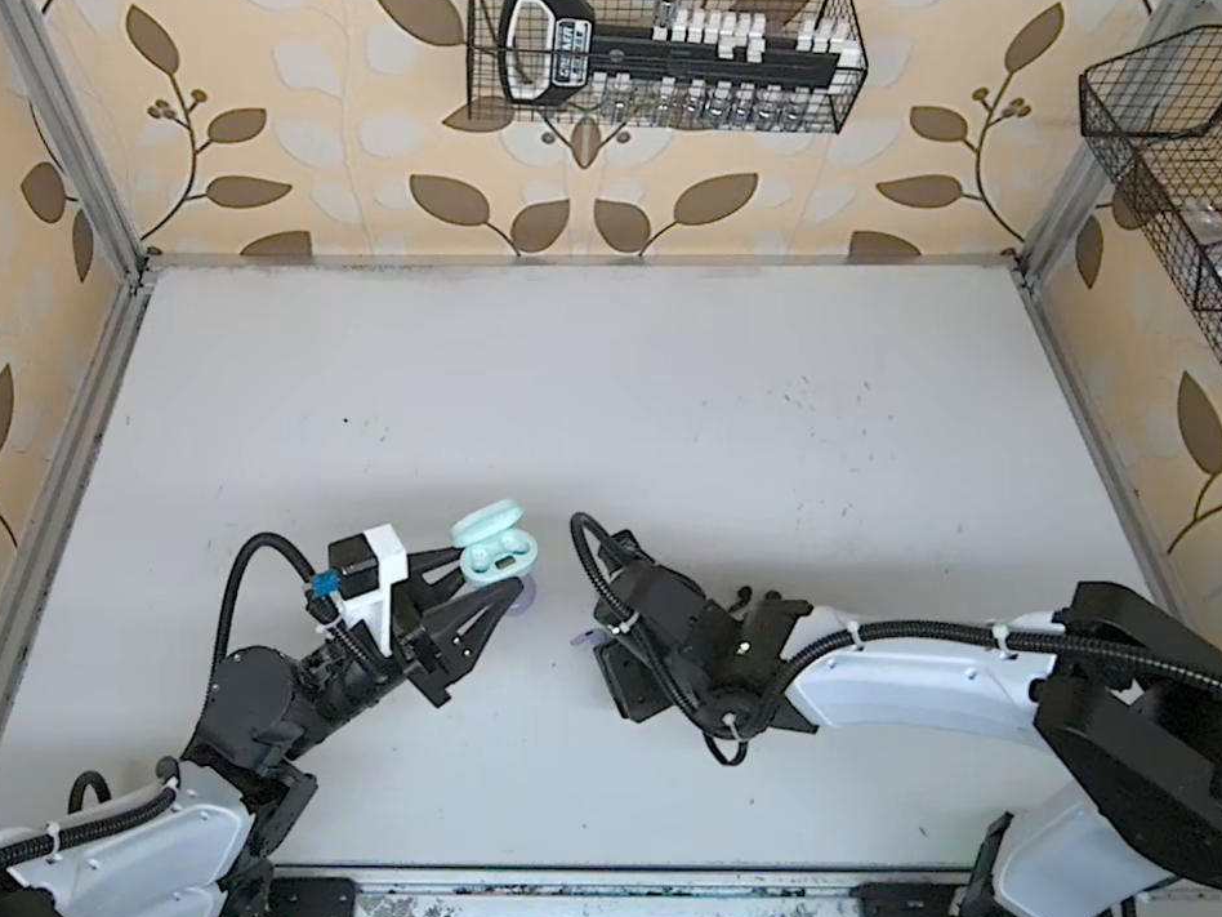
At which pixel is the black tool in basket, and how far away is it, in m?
(553, 45), 0.848 m
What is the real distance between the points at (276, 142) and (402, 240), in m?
0.204
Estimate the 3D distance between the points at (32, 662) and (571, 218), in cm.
77.2
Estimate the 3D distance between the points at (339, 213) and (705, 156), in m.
0.462
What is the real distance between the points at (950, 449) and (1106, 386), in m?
0.254
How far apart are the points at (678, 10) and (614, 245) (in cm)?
45.7
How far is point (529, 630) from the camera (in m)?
0.918
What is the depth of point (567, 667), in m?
0.893
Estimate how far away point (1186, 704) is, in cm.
48.2
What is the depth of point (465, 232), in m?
1.233
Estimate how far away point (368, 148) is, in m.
1.133
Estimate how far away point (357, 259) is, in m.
1.251
